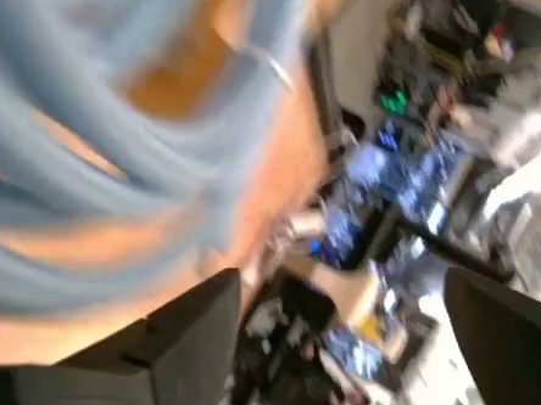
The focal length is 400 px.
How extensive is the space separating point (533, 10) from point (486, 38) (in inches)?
16.16

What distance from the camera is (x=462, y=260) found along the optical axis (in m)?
0.945

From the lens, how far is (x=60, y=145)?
17.4 cm

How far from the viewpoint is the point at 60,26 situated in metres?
0.148

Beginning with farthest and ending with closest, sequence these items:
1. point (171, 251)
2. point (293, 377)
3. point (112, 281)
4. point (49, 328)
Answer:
point (293, 377) → point (171, 251) → point (112, 281) → point (49, 328)

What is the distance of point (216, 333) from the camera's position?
8.5 cm

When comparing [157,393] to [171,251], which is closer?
[157,393]

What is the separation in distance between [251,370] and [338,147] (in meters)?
0.425

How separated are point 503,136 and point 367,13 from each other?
6.624 ft

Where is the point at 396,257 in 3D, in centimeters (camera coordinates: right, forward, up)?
(38.7, 117.7, -16.8)

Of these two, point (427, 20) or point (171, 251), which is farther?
point (427, 20)

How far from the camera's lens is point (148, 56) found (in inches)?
7.54

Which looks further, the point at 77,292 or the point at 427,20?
the point at 427,20

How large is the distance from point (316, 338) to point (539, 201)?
12.785 ft

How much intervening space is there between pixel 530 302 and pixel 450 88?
13.485 ft

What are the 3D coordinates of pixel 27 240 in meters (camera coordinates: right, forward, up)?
(-0.108, 0.185, -0.017)

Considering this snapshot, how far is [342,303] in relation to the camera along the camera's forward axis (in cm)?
58.1

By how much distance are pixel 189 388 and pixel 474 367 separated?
0.209 ft

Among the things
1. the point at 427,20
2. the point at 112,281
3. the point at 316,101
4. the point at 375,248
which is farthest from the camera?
the point at 427,20

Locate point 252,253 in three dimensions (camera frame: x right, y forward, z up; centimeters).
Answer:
(-2.2, 52.3, -6.8)

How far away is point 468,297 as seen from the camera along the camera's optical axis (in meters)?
0.089

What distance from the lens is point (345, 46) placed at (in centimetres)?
277.5

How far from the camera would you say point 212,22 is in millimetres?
219
